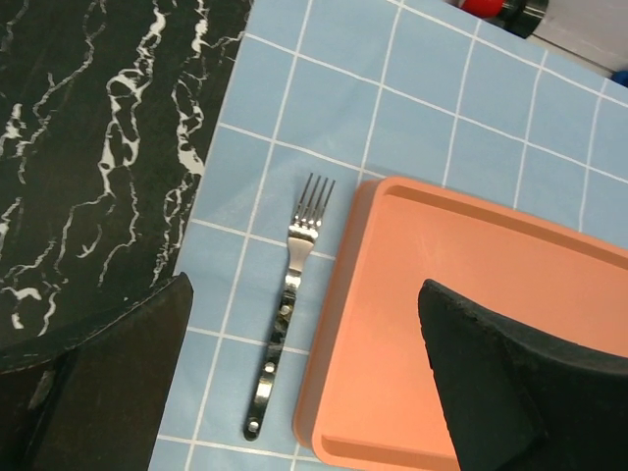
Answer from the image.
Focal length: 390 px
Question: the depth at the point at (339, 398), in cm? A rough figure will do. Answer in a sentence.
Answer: In this image, the depth of the point at (339, 398) is roughly 30cm.

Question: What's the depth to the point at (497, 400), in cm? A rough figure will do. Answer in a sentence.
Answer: From the viewpoint of this photo, the point at (497, 400) is 9cm away.

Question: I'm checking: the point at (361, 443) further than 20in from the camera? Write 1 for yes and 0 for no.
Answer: 0

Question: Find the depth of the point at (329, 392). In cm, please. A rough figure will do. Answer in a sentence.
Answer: From the lens, the point at (329, 392) is about 28cm away.

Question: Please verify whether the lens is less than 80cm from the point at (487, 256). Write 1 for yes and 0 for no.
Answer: 1

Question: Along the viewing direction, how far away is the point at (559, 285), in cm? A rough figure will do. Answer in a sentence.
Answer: In camera coordinates, the point at (559, 285) has a depth of 36cm.

